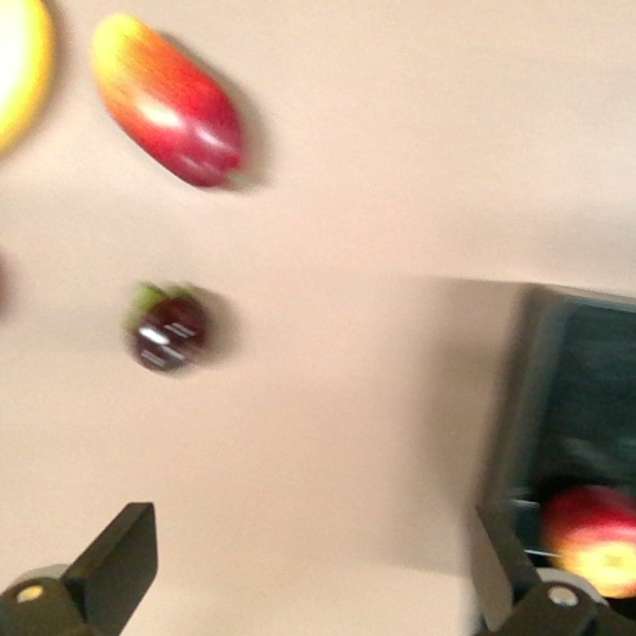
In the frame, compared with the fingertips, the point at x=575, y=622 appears lower.
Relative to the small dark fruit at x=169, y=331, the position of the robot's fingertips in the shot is lower.
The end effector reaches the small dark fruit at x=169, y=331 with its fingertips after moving 11 cm to the left, 4 cm up and 21 cm forward.
